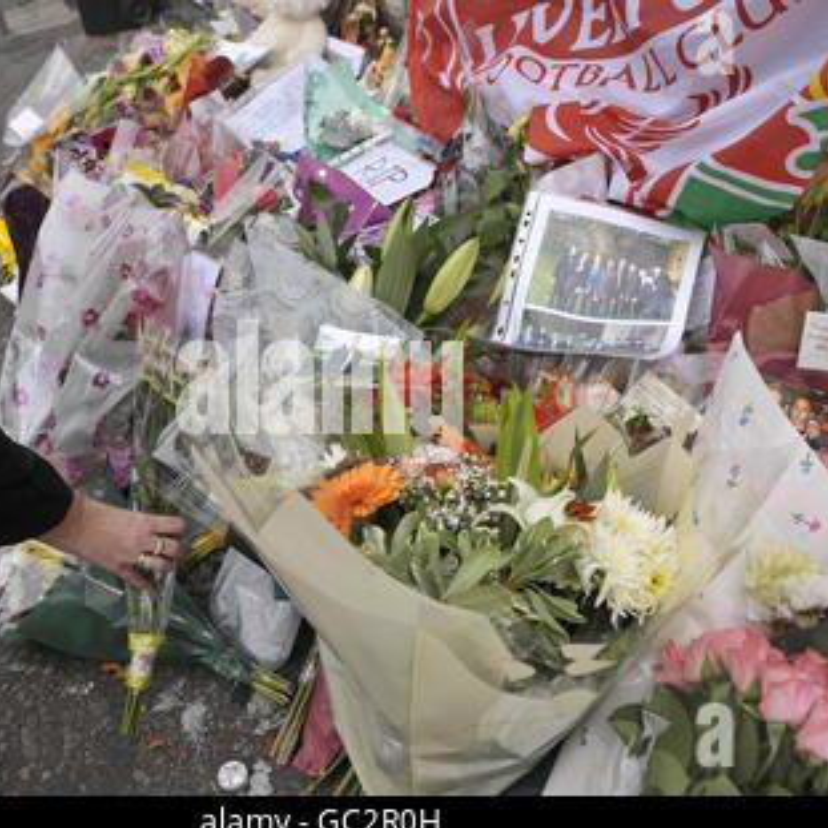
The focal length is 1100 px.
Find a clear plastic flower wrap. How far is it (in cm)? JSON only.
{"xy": [445, 626], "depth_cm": 89.6}
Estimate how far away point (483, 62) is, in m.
1.58
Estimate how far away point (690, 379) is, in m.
1.27
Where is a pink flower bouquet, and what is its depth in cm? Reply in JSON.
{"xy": [744, 722], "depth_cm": 86.5}
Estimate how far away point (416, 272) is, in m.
1.40
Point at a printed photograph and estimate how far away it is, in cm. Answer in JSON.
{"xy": [600, 280], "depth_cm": 135.9}
